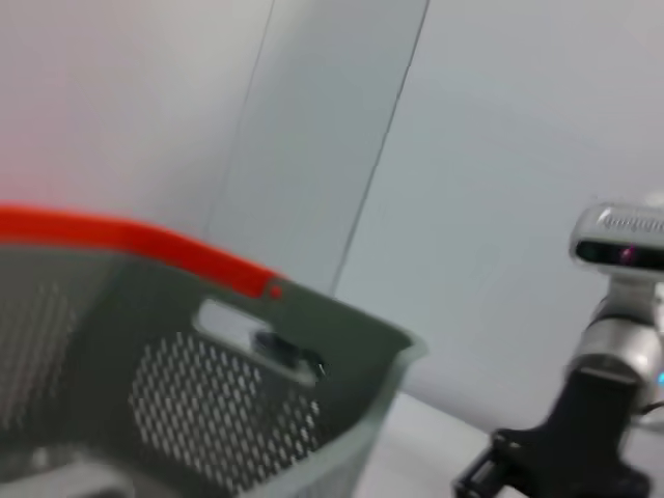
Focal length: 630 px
distance camera to the surface at (529, 202):
870mm.
d_depth(the surface at (510, 330), the surface at (463, 463)):
148mm.
the surface at (20, 189) vs the surface at (314, 145) nearer:
The surface at (20, 189).
the surface at (330, 353) range from camera:
423mm.
measured distance the surface at (314, 145) to the surface at (330, 353):
468mm.
straight-line distance the surface at (510, 330) to the surface at (463, 463):
223mm.
the surface at (132, 437) camera distance:
481mm.
